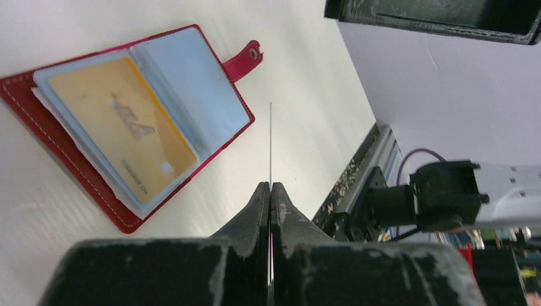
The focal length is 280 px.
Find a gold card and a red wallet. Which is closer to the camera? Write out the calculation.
Gold card: at (104, 92), depth: about 16.7 cm
Red wallet: at (17, 95), depth: about 14.1 cm
Compare the depths: 14.1 < 16.7
Answer: red wallet
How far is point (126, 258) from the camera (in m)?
0.032
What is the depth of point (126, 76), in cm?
18.0
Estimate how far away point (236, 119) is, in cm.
25.2
